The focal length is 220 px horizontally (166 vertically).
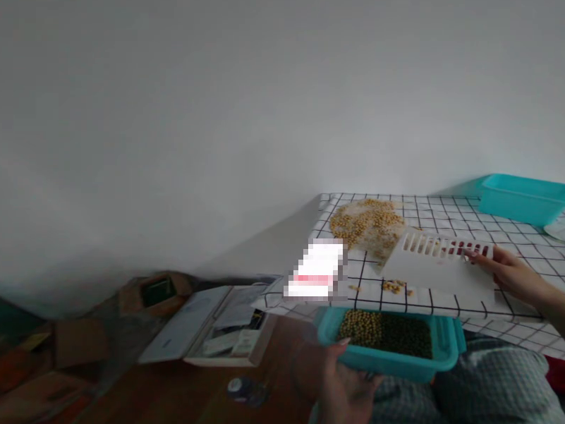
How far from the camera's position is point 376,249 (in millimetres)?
408

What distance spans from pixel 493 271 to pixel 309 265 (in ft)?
0.962

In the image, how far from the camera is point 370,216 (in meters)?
0.504

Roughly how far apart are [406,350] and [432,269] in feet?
0.579

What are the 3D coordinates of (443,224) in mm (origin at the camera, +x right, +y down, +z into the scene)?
(365, 43, 439)

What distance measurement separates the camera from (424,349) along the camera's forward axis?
1.041 feet

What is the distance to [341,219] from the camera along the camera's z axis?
53.2 centimetres

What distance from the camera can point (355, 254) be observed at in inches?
16.70

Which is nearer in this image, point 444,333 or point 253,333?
point 444,333

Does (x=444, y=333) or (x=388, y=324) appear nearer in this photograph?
(x=444, y=333)

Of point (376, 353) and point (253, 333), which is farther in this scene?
point (253, 333)

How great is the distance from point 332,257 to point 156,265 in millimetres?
1276

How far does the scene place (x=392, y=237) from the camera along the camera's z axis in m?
0.408

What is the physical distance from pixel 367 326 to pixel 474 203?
48.1 centimetres

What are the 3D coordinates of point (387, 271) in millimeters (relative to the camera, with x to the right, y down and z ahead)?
(170, 137, 348)

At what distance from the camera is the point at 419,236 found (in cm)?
32.1

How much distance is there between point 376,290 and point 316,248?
0.145m

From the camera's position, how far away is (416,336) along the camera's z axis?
1.118ft

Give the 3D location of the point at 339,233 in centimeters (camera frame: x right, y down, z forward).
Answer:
(12.0, 6.6, 48.9)

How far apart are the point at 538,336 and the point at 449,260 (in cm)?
28.1

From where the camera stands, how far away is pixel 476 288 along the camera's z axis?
269mm
